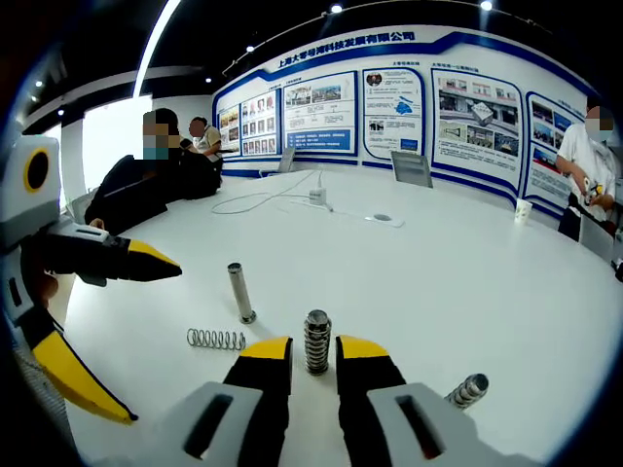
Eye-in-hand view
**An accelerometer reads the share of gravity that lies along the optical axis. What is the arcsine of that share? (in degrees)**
24

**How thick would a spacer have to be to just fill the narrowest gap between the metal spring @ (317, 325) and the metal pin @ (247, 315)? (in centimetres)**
7

